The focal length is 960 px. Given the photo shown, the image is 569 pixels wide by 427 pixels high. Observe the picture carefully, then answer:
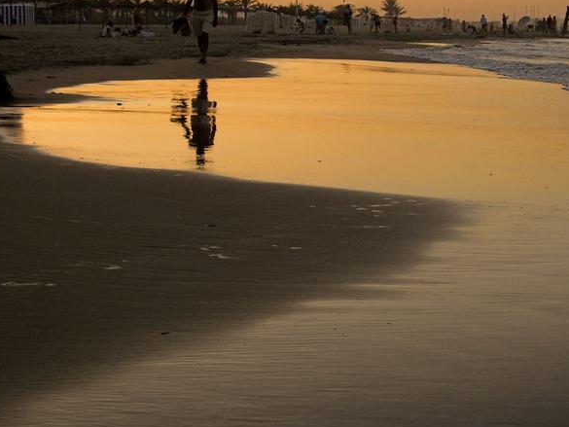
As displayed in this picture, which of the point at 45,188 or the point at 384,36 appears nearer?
the point at 45,188

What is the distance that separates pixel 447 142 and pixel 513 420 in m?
6.89

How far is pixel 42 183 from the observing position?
21.0 feet

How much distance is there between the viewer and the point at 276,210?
576 cm

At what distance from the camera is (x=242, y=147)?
8.58 meters

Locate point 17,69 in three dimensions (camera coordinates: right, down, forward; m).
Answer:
(-5.06, -2.74, 18.37)

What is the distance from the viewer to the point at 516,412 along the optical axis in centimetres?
270

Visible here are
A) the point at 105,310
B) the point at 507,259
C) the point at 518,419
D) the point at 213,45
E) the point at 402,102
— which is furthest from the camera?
the point at 213,45

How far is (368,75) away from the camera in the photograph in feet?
69.8

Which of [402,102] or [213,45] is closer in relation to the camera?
[402,102]

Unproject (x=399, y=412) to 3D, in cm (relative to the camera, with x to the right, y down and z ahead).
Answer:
(32, 56, 271)

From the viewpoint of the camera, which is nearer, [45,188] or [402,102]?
[45,188]

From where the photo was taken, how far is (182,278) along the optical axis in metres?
4.21

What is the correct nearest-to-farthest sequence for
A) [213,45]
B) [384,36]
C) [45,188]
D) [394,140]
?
1. [45,188]
2. [394,140]
3. [213,45]
4. [384,36]

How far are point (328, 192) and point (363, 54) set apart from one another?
29.1 metres

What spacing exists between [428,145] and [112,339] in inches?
242

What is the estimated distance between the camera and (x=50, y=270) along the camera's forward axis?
4.25 metres

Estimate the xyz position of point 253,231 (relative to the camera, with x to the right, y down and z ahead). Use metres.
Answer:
(-0.17, 0.10, 5.18)

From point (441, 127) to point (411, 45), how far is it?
44.5m

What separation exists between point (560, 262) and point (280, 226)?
5.14 feet

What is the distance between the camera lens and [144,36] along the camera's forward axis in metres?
49.0

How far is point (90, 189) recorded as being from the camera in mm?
6245

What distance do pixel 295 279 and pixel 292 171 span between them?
311cm
